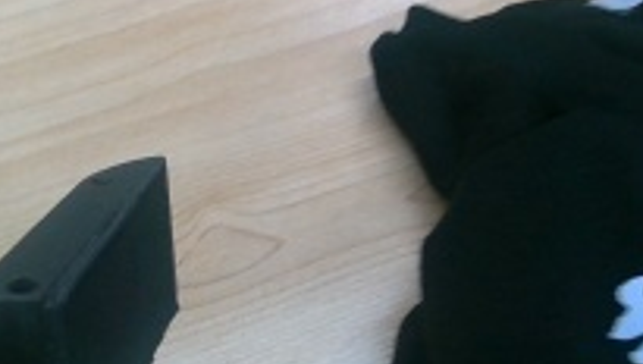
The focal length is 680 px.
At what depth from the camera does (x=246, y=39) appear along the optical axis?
0.720ft

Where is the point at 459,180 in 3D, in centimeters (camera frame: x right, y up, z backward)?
(3.7, 0.0, -18.0)

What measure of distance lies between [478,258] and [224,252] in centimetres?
6.6

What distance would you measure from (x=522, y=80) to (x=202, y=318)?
10.8 cm

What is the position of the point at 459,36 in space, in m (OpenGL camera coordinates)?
(0.041, 0.044, -0.201)

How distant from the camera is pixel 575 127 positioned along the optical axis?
17.8 centimetres

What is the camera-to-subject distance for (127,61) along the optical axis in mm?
213

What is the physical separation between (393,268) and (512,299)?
0.119ft

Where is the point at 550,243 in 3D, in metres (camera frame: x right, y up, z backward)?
(0.054, -0.014, -0.158)

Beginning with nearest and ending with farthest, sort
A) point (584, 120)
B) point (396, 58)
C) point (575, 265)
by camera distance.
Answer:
point (575, 265) < point (584, 120) < point (396, 58)

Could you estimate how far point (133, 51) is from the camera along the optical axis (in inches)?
8.47

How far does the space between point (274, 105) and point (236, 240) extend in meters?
0.046

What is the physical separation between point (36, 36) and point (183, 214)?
3.25 inches

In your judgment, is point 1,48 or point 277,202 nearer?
point 277,202

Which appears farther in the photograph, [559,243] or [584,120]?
[584,120]

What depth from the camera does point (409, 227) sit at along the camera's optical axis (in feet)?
0.613

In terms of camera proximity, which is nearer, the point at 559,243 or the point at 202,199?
the point at 559,243

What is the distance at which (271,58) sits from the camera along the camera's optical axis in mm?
216

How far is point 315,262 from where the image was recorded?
180 mm

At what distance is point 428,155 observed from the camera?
0.633 feet

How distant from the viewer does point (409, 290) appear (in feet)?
0.581

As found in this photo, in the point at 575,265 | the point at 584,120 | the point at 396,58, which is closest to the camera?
the point at 575,265

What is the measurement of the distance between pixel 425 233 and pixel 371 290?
2.2 cm
